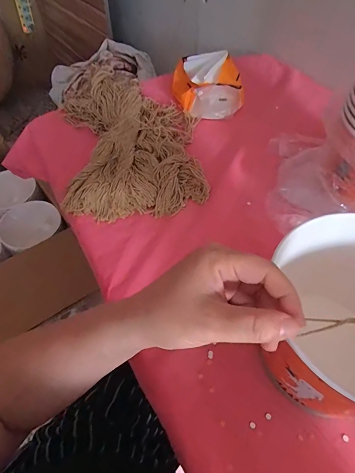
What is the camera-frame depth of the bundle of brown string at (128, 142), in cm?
52.4
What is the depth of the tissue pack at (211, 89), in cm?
59.1
